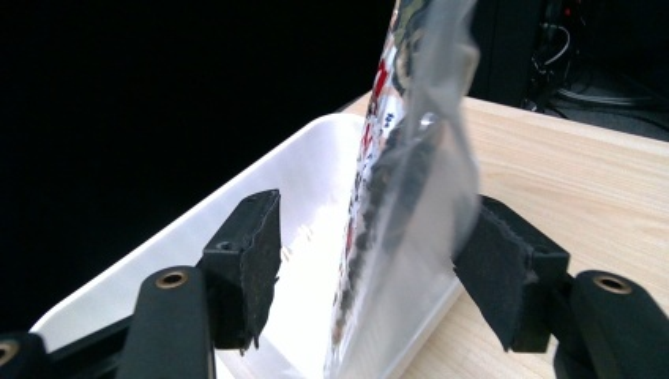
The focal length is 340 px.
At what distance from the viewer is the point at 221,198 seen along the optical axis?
0.755 ft

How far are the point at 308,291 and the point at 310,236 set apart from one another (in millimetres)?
48

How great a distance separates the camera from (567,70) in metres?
1.406

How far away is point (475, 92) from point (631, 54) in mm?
579

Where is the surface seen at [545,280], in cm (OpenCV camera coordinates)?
(4.3, 1.9, 7.0)

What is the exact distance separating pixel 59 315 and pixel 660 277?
357mm

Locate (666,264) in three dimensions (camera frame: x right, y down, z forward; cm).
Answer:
(21.7, 4.9, 22.3)

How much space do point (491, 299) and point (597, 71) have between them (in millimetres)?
1768

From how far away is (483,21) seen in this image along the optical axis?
3.693ft

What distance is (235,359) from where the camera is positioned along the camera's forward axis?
0.236 metres

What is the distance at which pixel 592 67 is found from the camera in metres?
1.418

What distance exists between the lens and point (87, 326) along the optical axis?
0.188m

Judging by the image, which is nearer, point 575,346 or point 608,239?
point 575,346

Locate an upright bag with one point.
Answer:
(411, 182)

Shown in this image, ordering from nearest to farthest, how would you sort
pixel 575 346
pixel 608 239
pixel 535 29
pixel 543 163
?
pixel 575 346 → pixel 608 239 → pixel 543 163 → pixel 535 29

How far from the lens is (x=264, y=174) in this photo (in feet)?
0.835

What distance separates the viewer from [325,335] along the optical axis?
0.237 meters

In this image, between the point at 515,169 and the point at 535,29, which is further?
the point at 535,29
